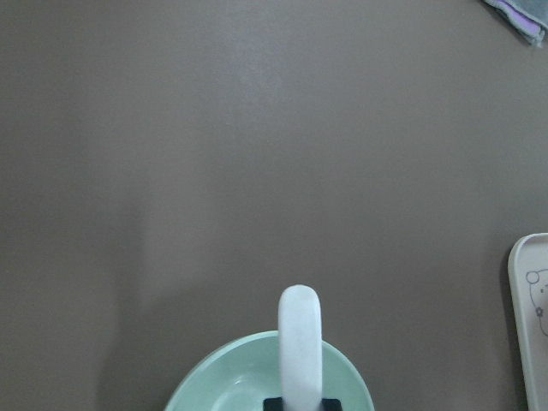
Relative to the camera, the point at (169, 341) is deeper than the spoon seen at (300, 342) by 0.106 m.
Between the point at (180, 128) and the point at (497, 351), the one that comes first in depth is the point at (180, 128).
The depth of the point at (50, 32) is 0.262 m.
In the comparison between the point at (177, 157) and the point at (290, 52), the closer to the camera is the point at (177, 157).
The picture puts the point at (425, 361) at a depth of 0.328 m.
